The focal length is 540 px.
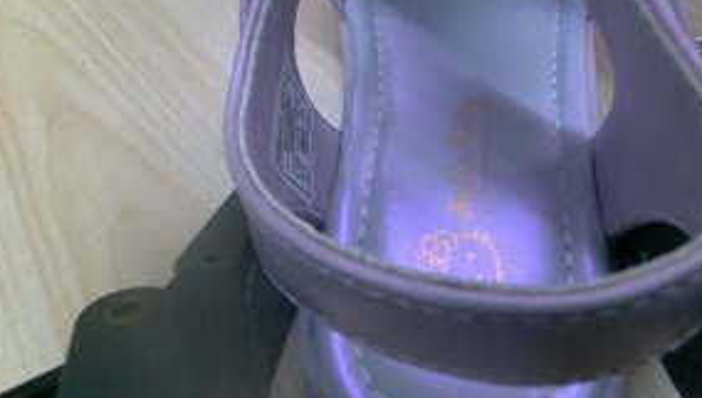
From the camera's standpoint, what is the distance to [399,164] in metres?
0.10

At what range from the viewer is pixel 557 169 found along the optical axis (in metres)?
0.09

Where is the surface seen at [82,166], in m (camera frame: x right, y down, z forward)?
(-0.061, -0.008, 0.129)

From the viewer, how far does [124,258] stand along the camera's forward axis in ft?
0.38

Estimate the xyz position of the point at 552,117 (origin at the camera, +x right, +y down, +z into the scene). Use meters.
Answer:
(0.037, -0.015, 0.095)

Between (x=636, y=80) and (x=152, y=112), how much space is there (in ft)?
0.36

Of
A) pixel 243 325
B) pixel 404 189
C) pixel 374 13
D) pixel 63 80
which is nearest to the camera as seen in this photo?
pixel 243 325

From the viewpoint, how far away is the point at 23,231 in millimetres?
123

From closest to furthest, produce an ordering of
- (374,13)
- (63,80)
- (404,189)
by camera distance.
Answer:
(404,189) → (374,13) → (63,80)

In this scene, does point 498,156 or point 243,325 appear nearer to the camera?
point 243,325

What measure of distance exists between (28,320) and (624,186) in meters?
0.11

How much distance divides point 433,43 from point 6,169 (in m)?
0.10

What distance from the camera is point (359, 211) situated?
9.2cm

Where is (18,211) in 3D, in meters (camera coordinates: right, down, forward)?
(-0.072, 0.002, 0.126)

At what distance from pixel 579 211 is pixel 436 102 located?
1.29 inches

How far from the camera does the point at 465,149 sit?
0.310 ft

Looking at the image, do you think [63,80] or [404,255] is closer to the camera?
[404,255]

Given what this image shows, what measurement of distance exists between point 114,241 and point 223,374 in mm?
61

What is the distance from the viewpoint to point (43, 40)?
0.15 meters

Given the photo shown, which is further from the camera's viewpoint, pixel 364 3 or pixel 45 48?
pixel 45 48

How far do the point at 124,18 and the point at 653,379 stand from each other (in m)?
0.15

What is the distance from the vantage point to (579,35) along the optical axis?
0.10m

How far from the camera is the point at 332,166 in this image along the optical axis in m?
0.10
